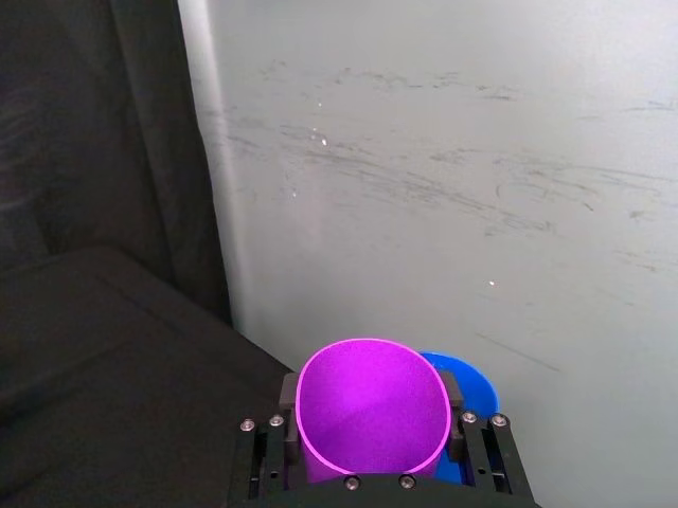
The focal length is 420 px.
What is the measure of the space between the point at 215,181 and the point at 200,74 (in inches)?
8.93

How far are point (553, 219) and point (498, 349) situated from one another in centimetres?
21.2

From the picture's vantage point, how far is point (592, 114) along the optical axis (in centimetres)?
41.3

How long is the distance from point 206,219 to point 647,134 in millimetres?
767

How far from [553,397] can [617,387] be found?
0.279 feet

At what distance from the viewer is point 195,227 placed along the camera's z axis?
87.8 cm

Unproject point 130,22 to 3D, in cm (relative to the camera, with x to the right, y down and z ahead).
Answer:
(-33.6, -37.7, 67.0)

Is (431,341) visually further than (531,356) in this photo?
Yes

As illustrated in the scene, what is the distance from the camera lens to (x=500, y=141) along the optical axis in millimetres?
487

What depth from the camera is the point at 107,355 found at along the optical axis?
0.498 meters

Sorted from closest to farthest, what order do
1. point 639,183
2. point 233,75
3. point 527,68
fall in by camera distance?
point 639,183, point 527,68, point 233,75

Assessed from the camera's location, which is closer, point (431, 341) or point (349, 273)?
point (431, 341)

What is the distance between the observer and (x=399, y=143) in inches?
23.10

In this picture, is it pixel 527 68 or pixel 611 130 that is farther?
pixel 527 68

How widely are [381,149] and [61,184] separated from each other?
535mm

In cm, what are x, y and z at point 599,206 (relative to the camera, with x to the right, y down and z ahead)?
(27.6, -5.1, 43.7)

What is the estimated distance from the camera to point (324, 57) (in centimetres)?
62.9

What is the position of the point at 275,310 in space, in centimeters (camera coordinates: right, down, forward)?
(-14.9, 13.5, 100.2)

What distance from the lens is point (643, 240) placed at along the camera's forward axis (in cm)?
42.0

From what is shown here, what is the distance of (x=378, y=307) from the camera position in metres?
0.739

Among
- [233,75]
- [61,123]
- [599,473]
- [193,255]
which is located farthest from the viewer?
[193,255]

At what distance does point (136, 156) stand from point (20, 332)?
353 mm

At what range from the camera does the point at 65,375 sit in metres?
0.467
